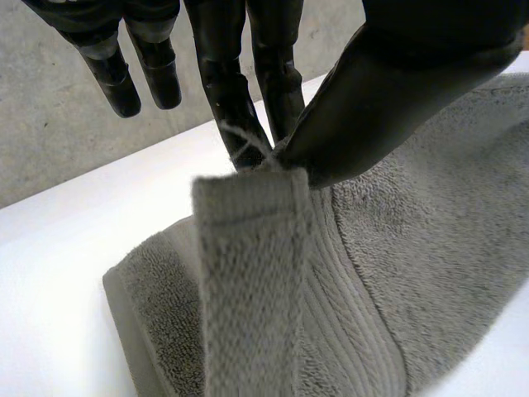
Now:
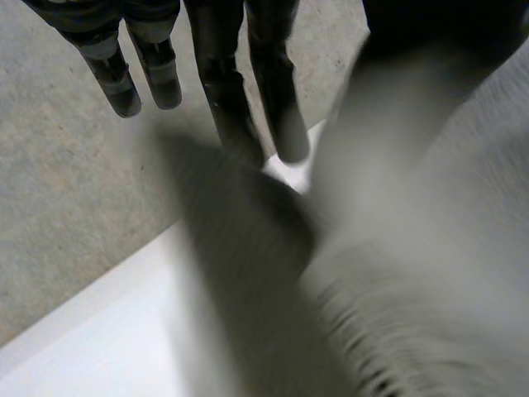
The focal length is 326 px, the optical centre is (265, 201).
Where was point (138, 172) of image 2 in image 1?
[41, 127]
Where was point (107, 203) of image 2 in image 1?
[4, 149]
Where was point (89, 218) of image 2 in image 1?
out of view
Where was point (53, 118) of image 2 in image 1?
out of view
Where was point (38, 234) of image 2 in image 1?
out of view
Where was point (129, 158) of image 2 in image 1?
[33, 113]
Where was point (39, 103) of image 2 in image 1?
out of view
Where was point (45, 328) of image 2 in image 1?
out of view
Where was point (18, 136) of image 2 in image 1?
out of view
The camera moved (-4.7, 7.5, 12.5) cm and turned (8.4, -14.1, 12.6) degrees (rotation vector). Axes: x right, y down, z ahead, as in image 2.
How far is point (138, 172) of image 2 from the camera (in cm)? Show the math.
Same point in image 1: (41, 127)
Lens distortion: small
Without the rotation = (41, 127) rotated by (-8.4, 14.1, -12.6) degrees = (141, 217)
Shift in y = 217 − 172 = 45 px
Pixels from centre = 217 − 201 = 16 px
Depth = (focal length × move down − pixels from centre × move ahead) / shift = (326 × 7.5 − 16 × 12.5) / 45 = (2445 − 200) / 45 = 2245 / 45 = 49.9 cm
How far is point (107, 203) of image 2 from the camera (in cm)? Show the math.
Same point in image 1: (4, 149)
Lens distortion: small
Without the rotation = (4, 149) rotated by (-8.4, 14.1, -12.6) degrees = (116, 243)
Shift in y = 243 − 203 = 40 px
Pixels from centre = 243 − 201 = 42 px
Depth = (focal length × move down − pixels from centre × move ahead) / shift = (326 × 7.5 − 42 × 12.5) / 40 = (2445 − 525) / 40 = 1920 / 40 = 48.0 cm
